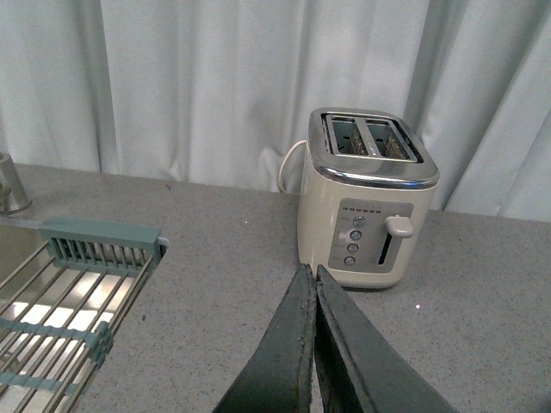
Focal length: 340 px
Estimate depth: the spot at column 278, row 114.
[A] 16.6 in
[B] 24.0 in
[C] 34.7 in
B
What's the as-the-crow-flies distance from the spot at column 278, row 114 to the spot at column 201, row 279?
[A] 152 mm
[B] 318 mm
B
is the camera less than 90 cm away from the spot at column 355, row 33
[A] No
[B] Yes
B
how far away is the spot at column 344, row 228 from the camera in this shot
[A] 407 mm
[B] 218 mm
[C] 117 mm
A
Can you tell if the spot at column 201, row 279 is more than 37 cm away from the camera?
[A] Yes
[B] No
A
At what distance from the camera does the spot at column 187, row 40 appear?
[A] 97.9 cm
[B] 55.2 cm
B
